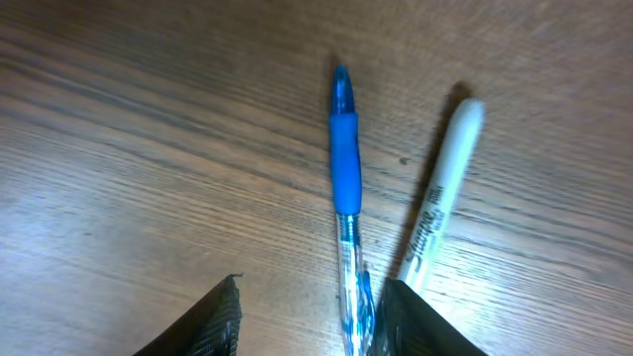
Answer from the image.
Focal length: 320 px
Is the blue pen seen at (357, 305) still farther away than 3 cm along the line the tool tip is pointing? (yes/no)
yes

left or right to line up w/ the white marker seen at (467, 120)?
right

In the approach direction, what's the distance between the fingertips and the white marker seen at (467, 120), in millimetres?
46

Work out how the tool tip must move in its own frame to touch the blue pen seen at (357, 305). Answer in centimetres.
right 2.1, then down 4.7, then forward 4.1

